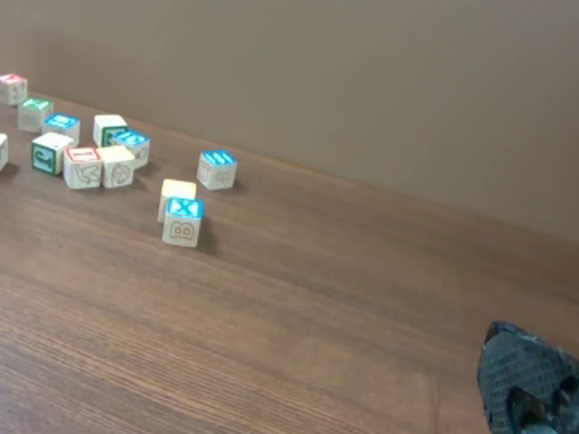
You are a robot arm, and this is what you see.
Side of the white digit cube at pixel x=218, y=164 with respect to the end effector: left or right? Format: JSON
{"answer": "left"}
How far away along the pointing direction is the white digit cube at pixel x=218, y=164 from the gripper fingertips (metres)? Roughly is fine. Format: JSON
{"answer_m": 0.42}
